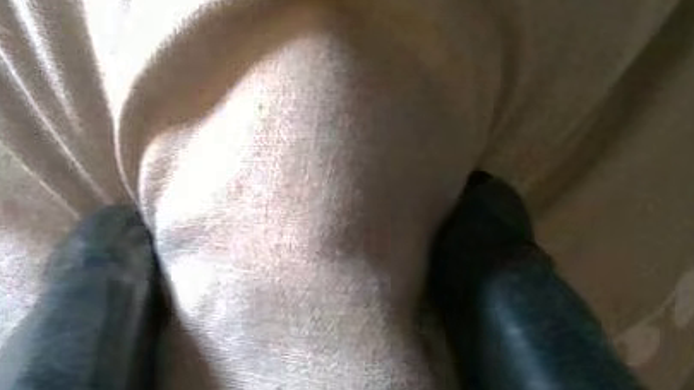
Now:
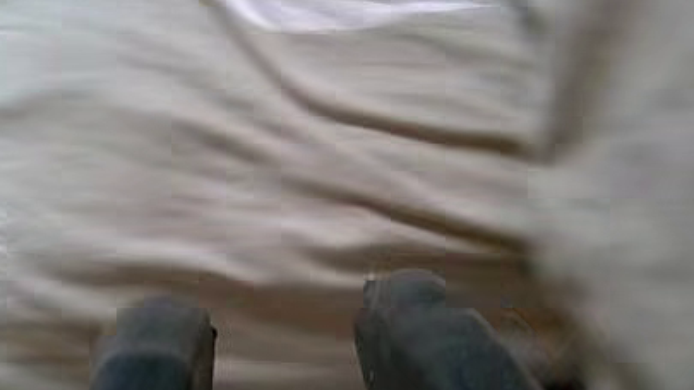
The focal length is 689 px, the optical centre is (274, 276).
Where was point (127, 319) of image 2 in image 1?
on the gripper
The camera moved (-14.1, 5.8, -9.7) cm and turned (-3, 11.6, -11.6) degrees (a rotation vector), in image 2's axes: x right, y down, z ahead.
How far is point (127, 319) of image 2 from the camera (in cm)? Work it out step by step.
Same point in image 1: it moves with the camera, so can't triangulate
Depth ≈ 8.2 cm
